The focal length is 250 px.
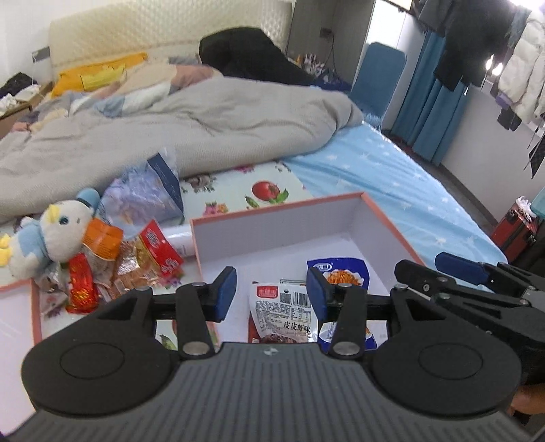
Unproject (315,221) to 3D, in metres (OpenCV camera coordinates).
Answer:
(0.085, 0.016, 0.488)

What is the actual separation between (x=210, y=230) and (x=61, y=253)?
0.978ft

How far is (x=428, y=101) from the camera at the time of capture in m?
1.81

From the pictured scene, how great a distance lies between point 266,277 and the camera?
45.2cm

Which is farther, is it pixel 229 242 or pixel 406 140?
pixel 406 140

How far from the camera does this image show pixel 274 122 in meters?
0.74

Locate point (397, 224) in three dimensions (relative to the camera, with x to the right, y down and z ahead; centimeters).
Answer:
(31.9, 3.0, 59.2)

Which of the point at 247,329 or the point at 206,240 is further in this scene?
the point at 206,240

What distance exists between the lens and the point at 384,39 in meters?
1.48

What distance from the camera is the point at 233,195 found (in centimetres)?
58.8

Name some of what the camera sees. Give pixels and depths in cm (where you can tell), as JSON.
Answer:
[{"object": "tomato-print cloth", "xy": [259, 194], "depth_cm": 60.3}, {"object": "grey duvet", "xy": [170, 126], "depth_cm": 68.2}, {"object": "red label", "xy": [267, 292], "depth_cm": 38.2}, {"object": "plush duck toy", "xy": [58, 235], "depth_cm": 34.0}, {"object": "box lid", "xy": [17, 326]}, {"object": "blue noodle-snack packet", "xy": [341, 275], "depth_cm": 41.8}]

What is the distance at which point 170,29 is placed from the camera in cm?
128.8

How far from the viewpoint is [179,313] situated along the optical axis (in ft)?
0.25

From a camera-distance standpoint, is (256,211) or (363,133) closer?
(256,211)

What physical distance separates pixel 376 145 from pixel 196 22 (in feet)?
4.80

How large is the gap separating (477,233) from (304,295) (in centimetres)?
65.4

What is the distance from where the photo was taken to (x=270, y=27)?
1.55 m

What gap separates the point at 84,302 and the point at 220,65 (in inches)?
43.51
